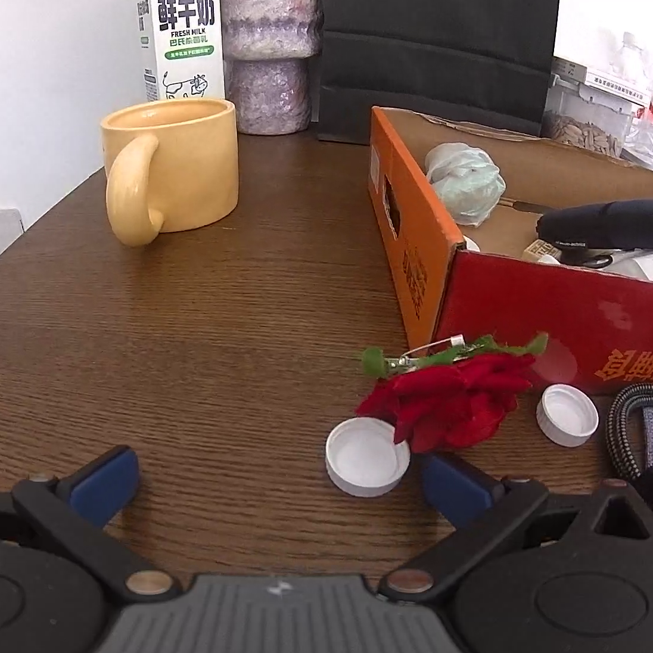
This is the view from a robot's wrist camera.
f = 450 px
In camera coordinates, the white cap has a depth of 5.9 inches.
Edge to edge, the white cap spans 1.2 inches.
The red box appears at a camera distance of 5.9 inches.
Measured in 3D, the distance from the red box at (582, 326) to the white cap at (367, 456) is 4.0 inches.
